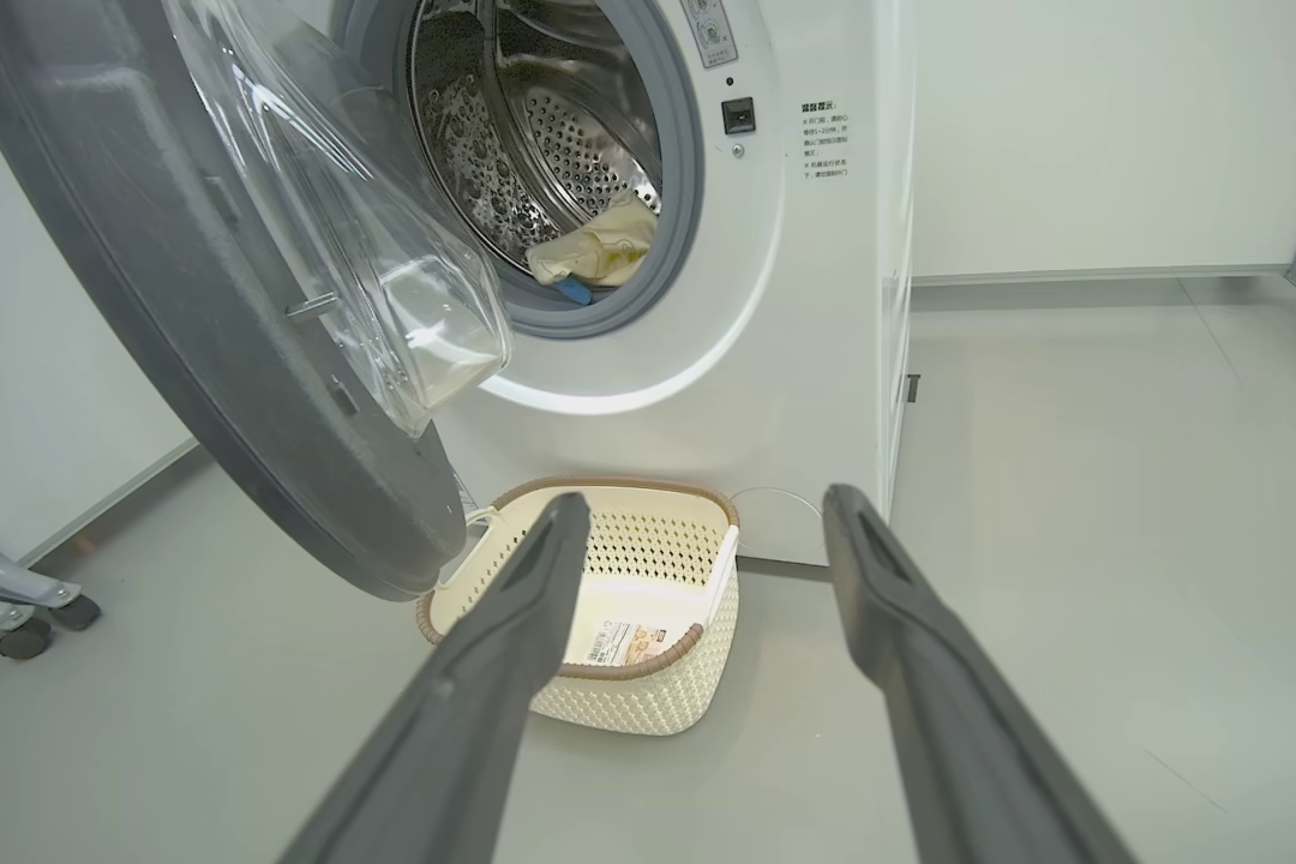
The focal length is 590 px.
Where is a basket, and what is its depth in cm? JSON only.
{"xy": [658, 580], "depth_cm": 64.1}
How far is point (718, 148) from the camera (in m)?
0.40
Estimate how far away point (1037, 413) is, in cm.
77.1
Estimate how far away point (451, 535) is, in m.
0.30
